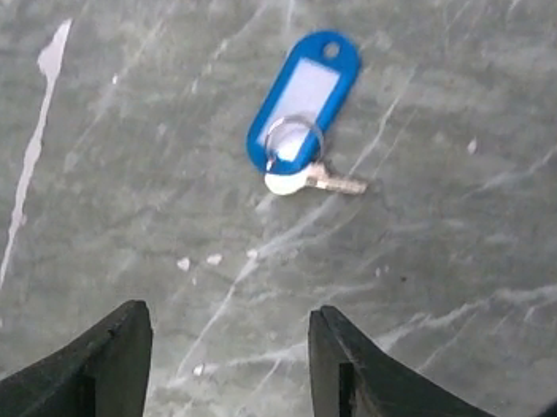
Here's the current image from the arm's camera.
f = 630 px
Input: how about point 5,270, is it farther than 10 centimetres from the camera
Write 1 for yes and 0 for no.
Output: 1
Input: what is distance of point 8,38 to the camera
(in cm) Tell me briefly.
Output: Seen from the camera, point 8,38 lies at a depth of 23.2 centimetres.
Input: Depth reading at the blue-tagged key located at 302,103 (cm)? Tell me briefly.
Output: The blue-tagged key located at 302,103 lies at roughly 19.7 centimetres from the camera.
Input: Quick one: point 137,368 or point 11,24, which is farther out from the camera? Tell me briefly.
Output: Between point 11,24 and point 137,368, the object deeper in the scene is point 11,24.
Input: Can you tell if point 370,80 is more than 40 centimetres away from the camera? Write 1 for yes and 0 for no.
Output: 0
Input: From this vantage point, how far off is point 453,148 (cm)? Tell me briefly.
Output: The distance from the camera to point 453,148 is 18.7 centimetres.
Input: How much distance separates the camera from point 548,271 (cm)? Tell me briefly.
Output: Relative to the camera, point 548,271 sits at a depth of 17.8 centimetres.
